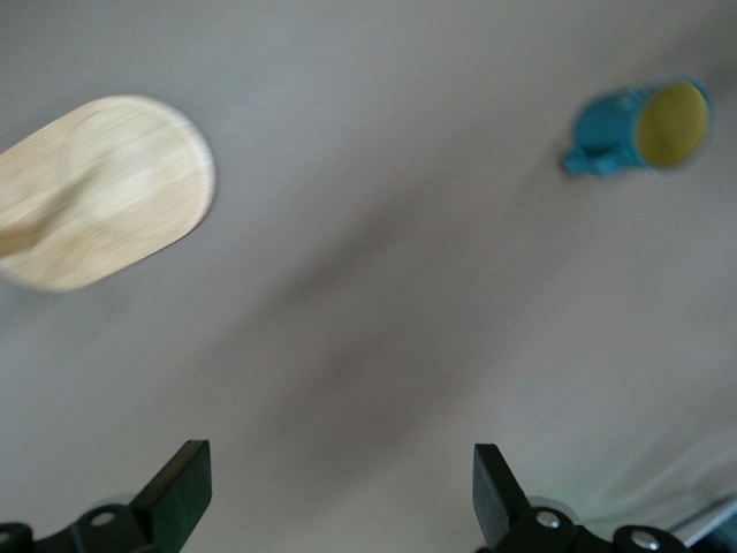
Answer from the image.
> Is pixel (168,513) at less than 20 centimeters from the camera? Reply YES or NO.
YES.
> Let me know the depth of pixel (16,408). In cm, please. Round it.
44
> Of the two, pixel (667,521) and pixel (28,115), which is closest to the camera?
pixel (28,115)
